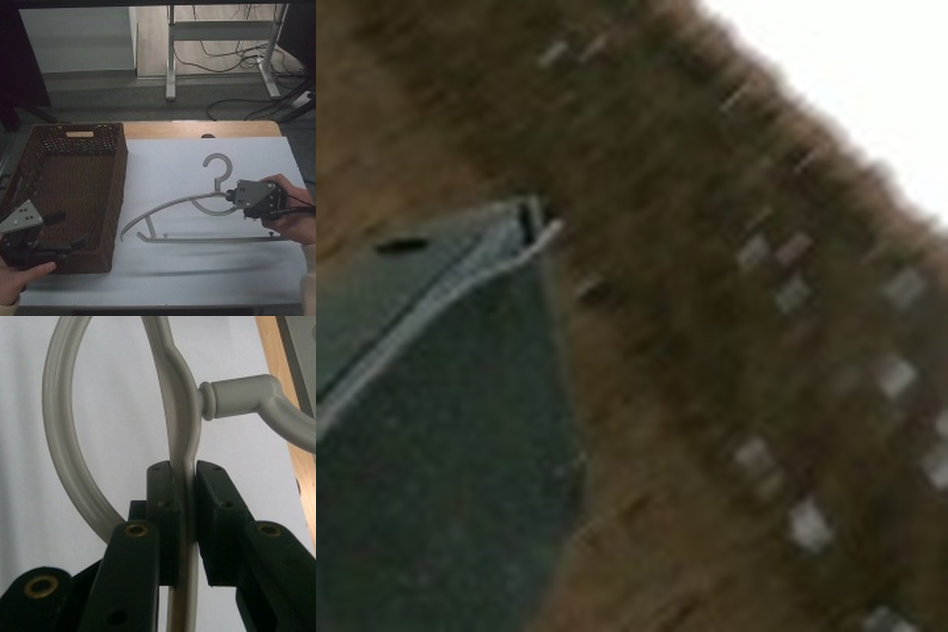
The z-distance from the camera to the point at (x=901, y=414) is 0.21 m.
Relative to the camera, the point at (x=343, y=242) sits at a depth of 0.34 m.
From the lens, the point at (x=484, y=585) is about 0.10 m away.
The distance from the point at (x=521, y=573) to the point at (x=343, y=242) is 0.25 m.
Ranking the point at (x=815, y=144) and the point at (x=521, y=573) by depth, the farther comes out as the point at (x=815, y=144).
